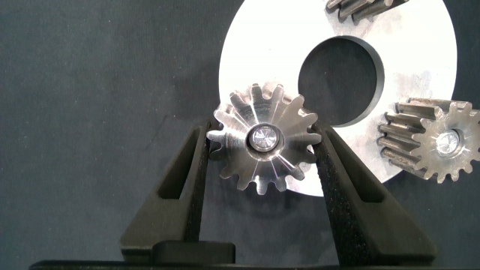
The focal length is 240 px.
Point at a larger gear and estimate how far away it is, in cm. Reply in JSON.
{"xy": [264, 138], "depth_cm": 10.6}
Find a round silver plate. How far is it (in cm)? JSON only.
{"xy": [279, 28], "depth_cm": 13.1}
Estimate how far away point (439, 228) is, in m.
0.173
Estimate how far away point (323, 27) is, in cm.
13.3
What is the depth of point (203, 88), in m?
0.139
